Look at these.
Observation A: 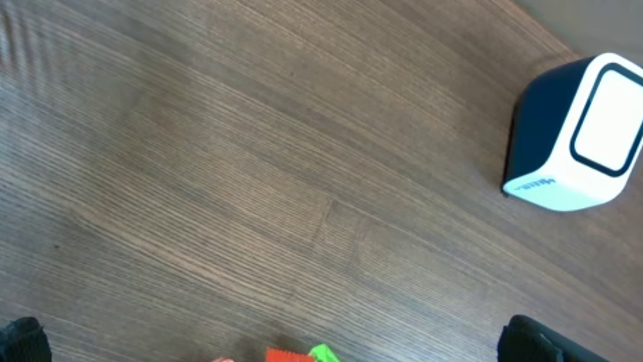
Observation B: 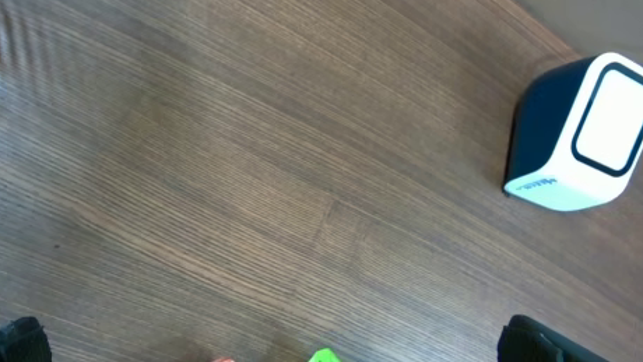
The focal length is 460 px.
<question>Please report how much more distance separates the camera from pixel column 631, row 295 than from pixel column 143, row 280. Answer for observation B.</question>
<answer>20.7 centimetres</answer>
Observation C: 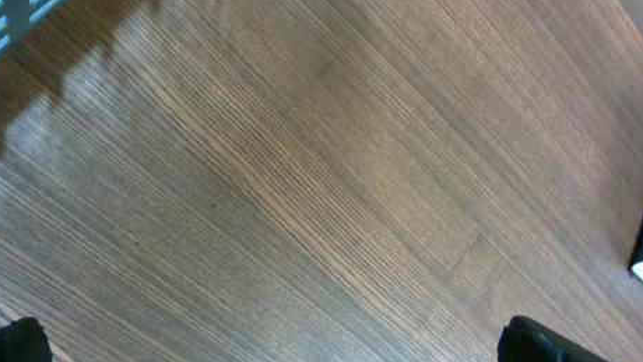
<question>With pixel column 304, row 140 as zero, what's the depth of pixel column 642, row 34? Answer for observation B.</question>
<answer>12.0 centimetres</answer>
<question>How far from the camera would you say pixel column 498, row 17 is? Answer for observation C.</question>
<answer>37.2 centimetres</answer>
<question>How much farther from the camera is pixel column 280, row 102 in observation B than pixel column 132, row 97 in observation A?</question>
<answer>4.9 centimetres</answer>
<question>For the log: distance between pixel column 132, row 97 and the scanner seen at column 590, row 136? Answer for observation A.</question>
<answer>36.6 centimetres</answer>
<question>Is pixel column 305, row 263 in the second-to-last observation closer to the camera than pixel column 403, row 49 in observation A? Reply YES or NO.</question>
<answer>YES</answer>
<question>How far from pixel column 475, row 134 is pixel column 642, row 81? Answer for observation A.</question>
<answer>13.7 centimetres</answer>
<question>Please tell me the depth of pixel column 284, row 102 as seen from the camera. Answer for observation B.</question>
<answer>35.6 centimetres</answer>
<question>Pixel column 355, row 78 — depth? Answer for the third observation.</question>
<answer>30.3 centimetres</answer>
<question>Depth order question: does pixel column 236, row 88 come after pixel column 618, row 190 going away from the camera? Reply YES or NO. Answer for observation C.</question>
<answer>NO</answer>
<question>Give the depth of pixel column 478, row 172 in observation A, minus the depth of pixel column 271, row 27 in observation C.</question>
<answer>15.7 centimetres</answer>
